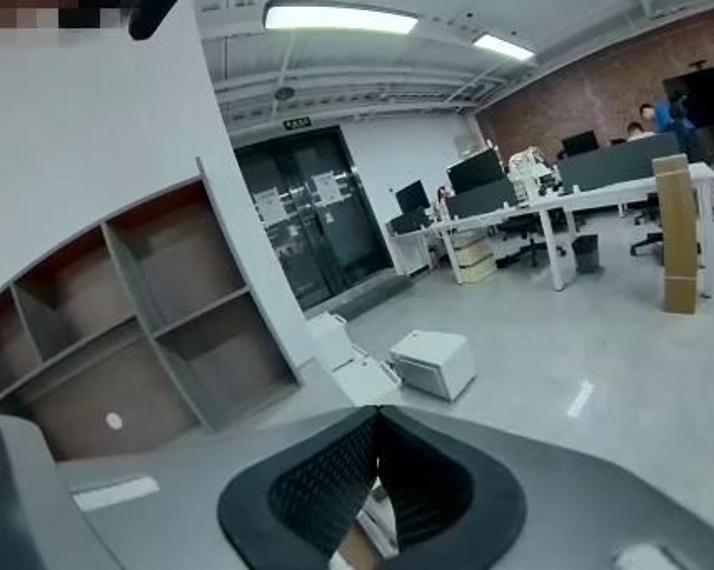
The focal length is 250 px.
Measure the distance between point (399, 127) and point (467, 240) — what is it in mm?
2627

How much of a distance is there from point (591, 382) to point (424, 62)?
395.1 cm

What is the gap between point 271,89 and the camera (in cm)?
207.9

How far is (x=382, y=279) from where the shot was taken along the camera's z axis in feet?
12.64

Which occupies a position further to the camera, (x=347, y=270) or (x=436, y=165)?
(x=436, y=165)

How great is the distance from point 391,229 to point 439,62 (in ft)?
8.46

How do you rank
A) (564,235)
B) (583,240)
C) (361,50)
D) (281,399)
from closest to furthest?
(281,399) < (583,240) < (361,50) < (564,235)

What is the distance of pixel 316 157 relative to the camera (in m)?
3.55

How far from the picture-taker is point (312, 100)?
9.744 ft

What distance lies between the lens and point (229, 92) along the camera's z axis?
190.7 centimetres

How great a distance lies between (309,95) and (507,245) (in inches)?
141.00

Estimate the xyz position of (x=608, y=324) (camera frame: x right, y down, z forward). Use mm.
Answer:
(1539, 248, 1126)

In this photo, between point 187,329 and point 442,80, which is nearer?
point 187,329

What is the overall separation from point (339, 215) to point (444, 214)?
64.13 inches

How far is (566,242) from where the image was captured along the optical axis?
2611 mm

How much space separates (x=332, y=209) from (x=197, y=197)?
3219 millimetres

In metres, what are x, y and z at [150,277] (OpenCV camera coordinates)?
(-0.534, -0.019, 0.565)

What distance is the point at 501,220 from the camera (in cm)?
201.7

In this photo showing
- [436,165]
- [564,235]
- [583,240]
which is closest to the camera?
[583,240]

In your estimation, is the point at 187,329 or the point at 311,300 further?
the point at 311,300

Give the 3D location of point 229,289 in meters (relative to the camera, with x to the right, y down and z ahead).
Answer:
(-0.344, 0.011, 0.651)

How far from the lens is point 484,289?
8.109 ft

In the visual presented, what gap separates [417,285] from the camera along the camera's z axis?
3583 mm
